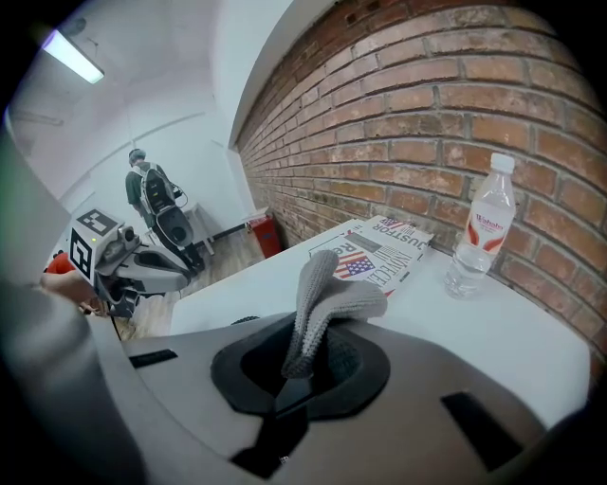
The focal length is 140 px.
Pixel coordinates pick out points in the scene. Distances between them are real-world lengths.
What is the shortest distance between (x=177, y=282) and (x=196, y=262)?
2.029 meters

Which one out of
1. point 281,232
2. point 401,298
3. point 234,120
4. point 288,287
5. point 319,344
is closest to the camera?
point 319,344

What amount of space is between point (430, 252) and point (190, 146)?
10.098ft

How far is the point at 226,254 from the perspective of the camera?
1.987 metres

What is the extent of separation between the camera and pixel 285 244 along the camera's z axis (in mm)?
1584

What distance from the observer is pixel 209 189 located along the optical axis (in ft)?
7.050

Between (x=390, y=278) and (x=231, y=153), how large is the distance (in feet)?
8.909

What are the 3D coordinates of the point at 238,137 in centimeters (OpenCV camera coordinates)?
(-89.3, -140.9, 159.3)

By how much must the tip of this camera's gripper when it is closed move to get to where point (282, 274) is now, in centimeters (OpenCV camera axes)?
(-4.3, 2.1, 20.8)

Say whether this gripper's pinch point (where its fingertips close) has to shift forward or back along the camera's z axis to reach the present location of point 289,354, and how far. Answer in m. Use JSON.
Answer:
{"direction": "back", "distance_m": 0.025}

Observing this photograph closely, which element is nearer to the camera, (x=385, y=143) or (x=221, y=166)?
(x=385, y=143)

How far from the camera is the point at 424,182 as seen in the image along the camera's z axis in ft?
0.819

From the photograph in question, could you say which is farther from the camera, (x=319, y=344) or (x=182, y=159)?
(x=182, y=159)

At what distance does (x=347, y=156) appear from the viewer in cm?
40.6

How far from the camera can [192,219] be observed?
1.865 m

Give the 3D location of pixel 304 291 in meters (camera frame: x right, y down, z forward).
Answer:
(0.000, 0.037, 0.104)

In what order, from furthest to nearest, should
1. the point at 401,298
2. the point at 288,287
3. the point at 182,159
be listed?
1. the point at 182,159
2. the point at 288,287
3. the point at 401,298

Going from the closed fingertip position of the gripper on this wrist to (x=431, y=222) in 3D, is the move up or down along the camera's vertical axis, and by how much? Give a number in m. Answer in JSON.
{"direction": "up", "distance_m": 0.098}

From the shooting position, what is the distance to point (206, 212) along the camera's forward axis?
227.7 cm

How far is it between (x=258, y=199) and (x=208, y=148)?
4.390ft

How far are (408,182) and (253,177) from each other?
70.26 inches

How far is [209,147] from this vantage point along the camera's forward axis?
185.9 centimetres

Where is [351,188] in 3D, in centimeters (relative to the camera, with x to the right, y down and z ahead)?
(15.8, -18.0, 45.3)

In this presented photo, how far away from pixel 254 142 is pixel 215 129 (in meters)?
1.503

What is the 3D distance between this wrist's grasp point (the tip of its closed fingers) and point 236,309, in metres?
0.206

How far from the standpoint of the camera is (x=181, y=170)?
1834 mm
